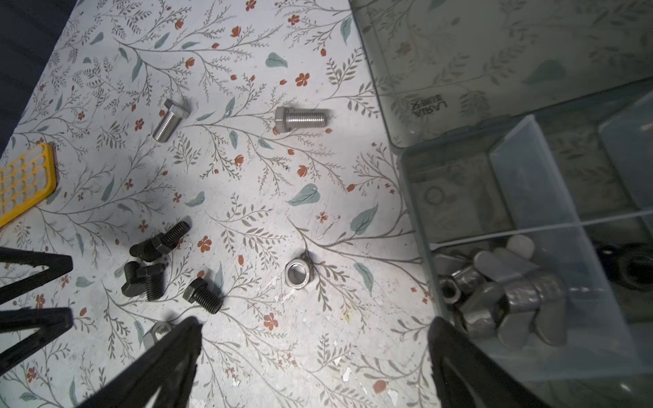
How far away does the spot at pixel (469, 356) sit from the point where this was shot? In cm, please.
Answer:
Around 7.3 centimeters.
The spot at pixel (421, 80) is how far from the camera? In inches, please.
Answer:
Roughly 8.6 inches.
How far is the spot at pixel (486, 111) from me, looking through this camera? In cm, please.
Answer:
The spot at pixel (486, 111) sits about 19.7 centimeters away.
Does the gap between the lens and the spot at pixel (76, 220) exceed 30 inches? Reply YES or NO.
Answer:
NO
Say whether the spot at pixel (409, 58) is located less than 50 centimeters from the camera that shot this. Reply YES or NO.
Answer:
YES
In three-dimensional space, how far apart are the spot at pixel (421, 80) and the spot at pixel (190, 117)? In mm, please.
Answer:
I get 269 millimeters.
